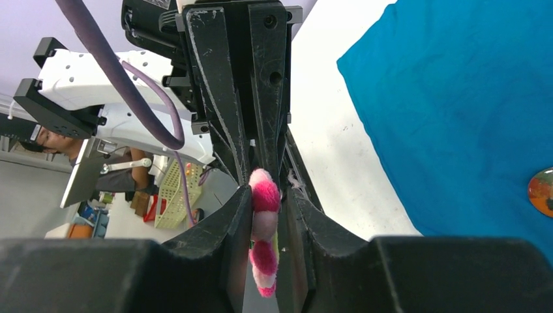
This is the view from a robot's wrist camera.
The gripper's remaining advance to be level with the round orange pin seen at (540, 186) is 2.0 inches.
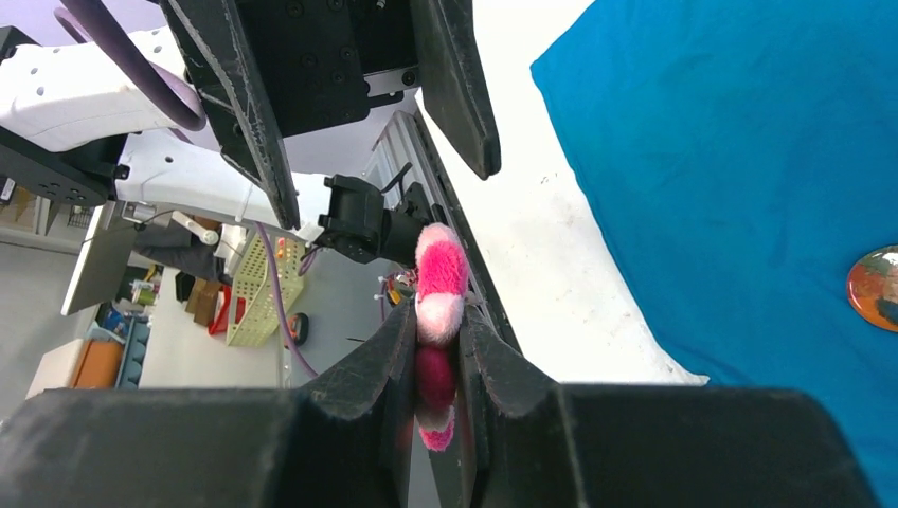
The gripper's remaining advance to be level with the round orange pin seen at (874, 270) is 2.4 inches.
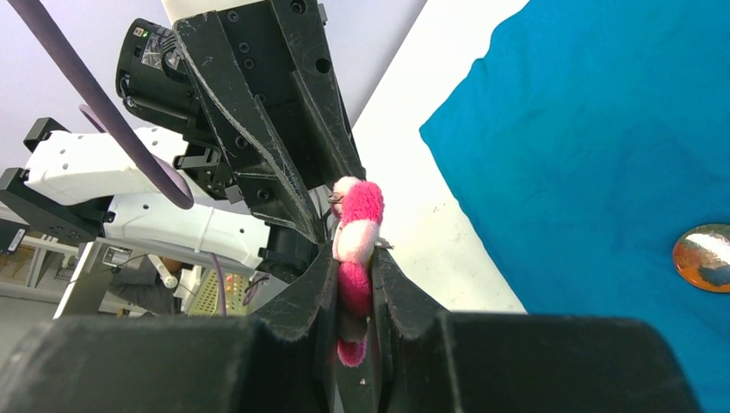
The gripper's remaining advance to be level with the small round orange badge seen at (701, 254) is 1.8 inches.
